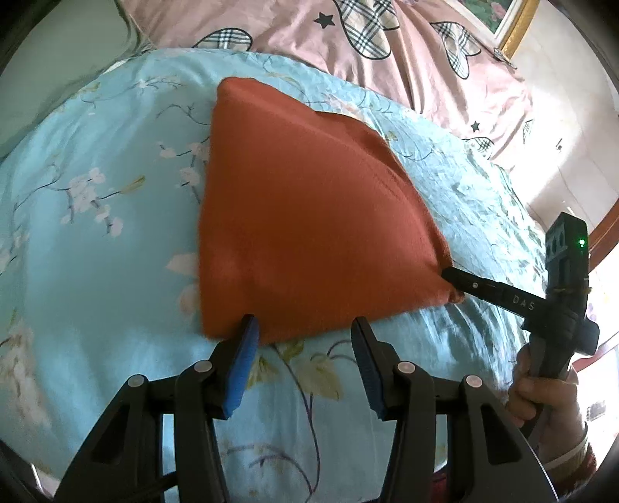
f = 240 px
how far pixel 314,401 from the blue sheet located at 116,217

0.188 m.

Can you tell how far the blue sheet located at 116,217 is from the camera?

0.137 m.

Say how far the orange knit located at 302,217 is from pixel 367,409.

0.134 m.

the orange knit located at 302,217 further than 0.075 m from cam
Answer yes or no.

Yes.

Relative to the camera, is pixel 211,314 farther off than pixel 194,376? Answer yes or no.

Yes.

